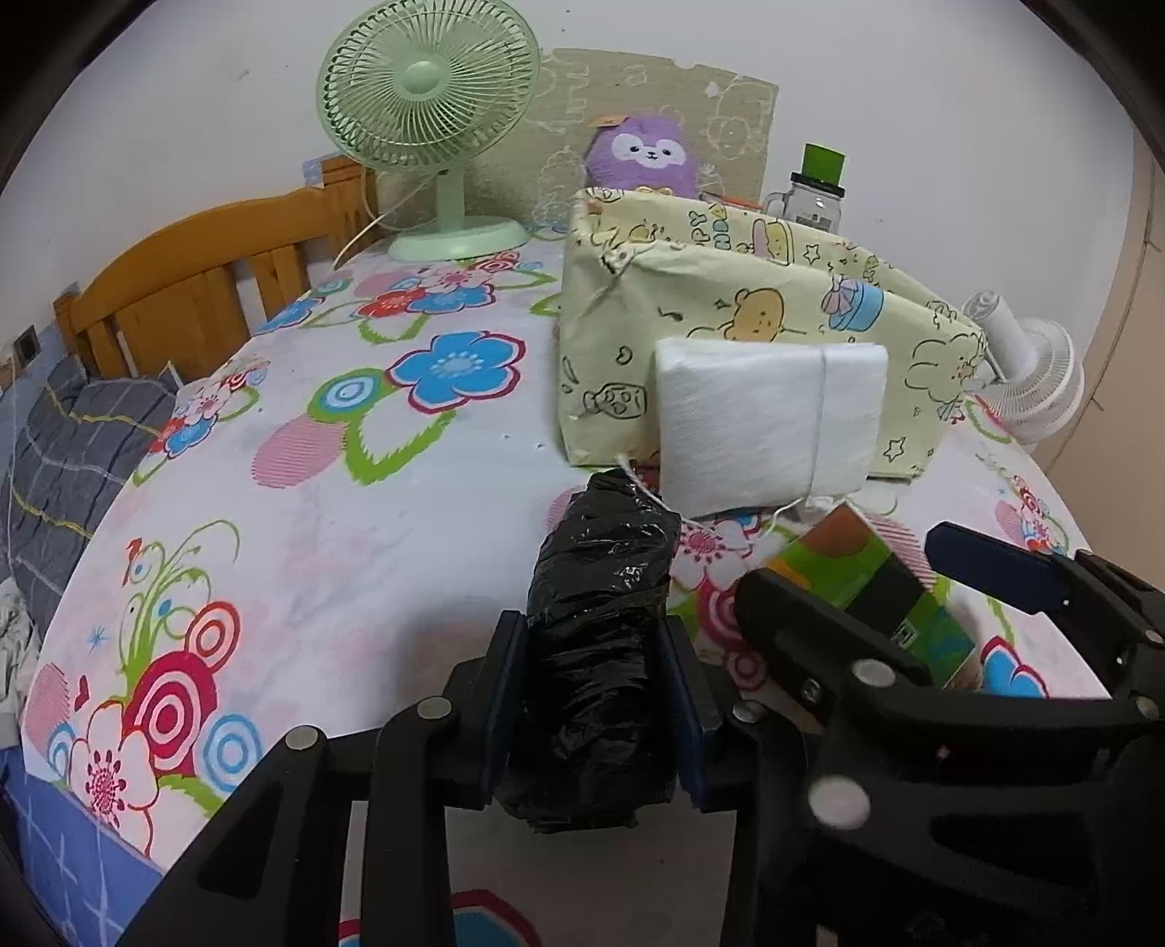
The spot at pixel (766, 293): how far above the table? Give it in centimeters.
Its height is 9.0 cm.
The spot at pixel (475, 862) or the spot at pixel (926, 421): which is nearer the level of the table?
It's the spot at pixel (475, 862).
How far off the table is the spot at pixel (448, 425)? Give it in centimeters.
It's 0.0 cm up.
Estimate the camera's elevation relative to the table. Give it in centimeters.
It's 13.2 cm up.
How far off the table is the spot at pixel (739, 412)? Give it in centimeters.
Its height is 5.5 cm.
